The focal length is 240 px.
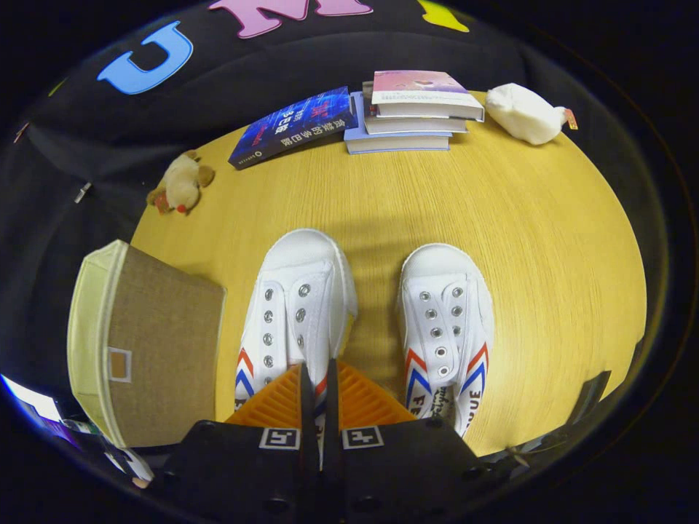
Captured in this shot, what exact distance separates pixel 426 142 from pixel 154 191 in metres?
0.564

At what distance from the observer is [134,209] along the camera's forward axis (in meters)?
0.713

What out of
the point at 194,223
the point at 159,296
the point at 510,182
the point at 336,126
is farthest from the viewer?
the point at 194,223

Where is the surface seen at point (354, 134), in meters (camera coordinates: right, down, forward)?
(0.014, -0.230, 0.327)

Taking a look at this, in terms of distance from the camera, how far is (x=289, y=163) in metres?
0.393

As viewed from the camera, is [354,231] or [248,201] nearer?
[354,231]

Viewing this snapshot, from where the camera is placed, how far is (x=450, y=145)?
12.02 inches

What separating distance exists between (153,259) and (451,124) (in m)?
0.428

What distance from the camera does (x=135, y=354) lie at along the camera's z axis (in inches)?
5.66

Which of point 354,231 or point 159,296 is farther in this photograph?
point 354,231

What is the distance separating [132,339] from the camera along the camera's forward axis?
0.481 ft

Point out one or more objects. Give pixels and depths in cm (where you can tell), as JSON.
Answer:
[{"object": "white plush toy", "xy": [526, 112]}, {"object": "dark blue book", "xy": [293, 126], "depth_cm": 35.2}, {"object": "storage box", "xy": [158, 349], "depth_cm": 17.6}, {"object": "yellow wooden table", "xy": [505, 219], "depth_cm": 23.2}, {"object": "small tan plush toy", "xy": [180, 182], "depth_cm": 40.8}]

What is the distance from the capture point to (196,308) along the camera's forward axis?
0.248 meters

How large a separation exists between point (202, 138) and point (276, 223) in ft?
2.172

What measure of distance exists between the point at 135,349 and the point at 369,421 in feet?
0.747

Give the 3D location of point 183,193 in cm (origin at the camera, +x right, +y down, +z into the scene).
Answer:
(-34.6, -17.3, 39.9)

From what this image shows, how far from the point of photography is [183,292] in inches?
8.99

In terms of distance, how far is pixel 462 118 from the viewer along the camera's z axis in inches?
9.77
